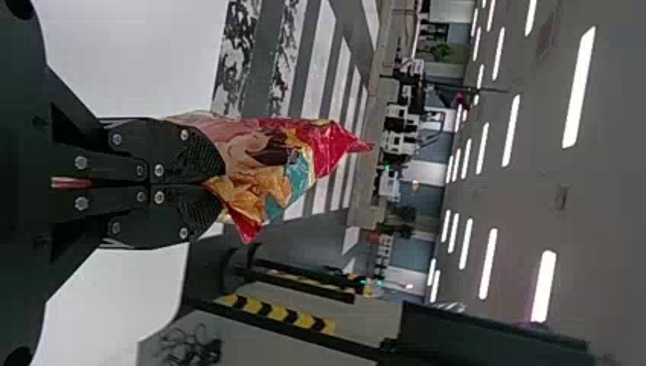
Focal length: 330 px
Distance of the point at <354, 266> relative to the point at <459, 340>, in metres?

7.65

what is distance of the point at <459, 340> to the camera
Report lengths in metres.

1.32

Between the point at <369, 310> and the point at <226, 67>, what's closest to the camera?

point at <226, 67>

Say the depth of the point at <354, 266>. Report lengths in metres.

8.80

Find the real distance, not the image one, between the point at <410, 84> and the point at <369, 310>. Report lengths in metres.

7.26

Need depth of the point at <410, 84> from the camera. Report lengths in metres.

8.62

